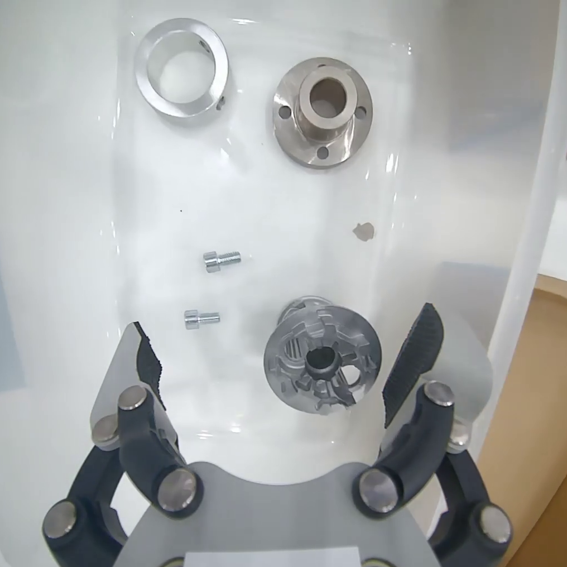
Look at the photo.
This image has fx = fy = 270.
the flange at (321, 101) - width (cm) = 5.9
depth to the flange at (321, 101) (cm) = 15.0
